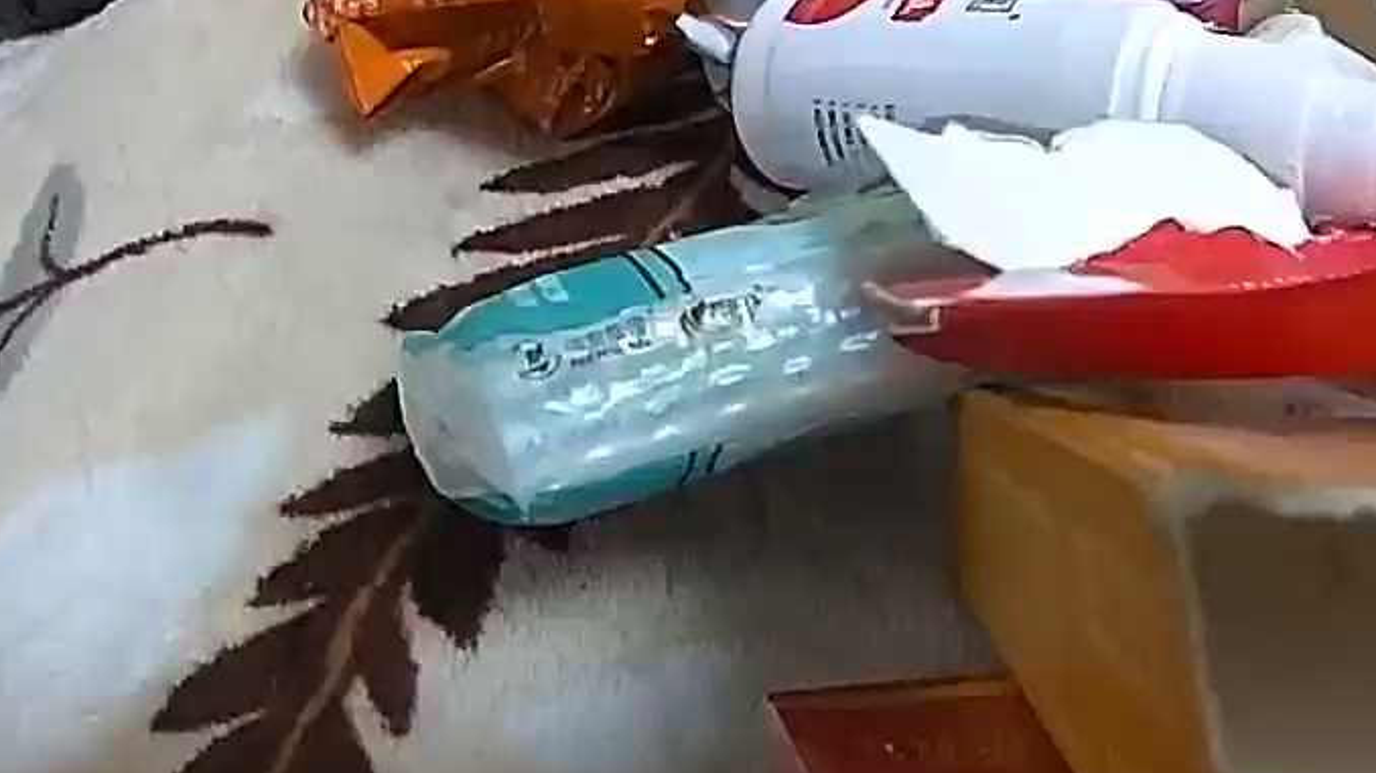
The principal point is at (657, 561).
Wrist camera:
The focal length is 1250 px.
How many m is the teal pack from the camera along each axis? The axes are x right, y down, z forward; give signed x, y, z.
(0.001, -0.016, 0.105)
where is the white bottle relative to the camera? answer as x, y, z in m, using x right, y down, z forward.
(0.049, -0.056, 0.136)
